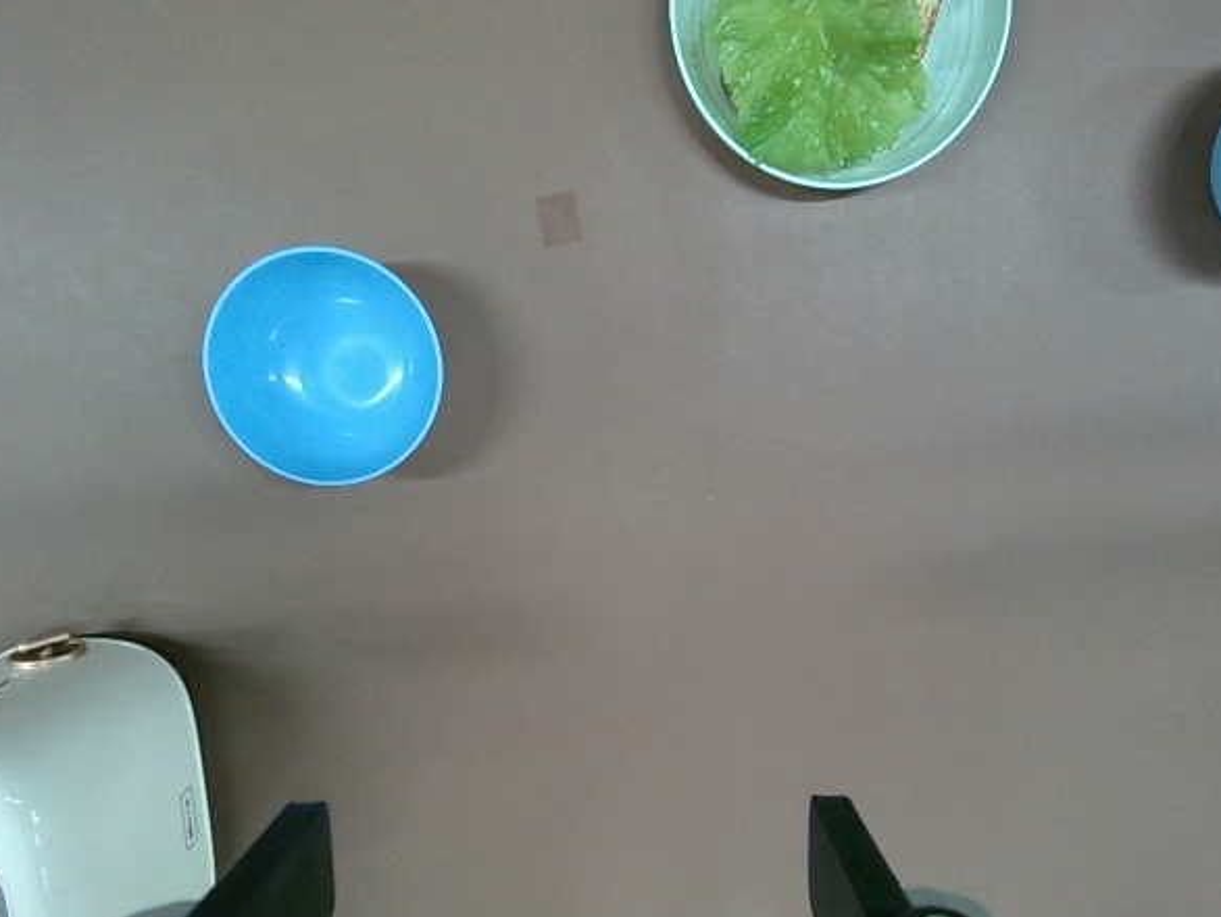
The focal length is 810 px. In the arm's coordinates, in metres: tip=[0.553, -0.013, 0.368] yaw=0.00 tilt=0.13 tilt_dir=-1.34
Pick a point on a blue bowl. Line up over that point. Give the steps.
Blue bowl: at (319, 353)
Spot straight below the gripper: (591, 482)
Offset right in the image ≈ -0.164 m
Offset up in the image ≈ 0.088 m
Image right, in the arm's axes = (cos(yaw), sin(yaw)) = (cos(0.00), sin(0.00)) = (1.000, 0.000)
Image up, in the arm's axes = (-sin(yaw), cos(yaw)) = (0.000, 1.000)
Move = offset right × image right + offset up × image up = -0.164 × (1.000, 0.000) + 0.088 × (0.000, 1.000) = (-0.164, 0.088) m
Target = tip + move = (0.553, -0.013) + (-0.164, 0.088) = (0.389, 0.075) m
Distance to move = √((-0.164)² + 0.088²) = 0.186 m
Already lined up (within 0.02 m)? 0.186 ≥ 0.02, so no
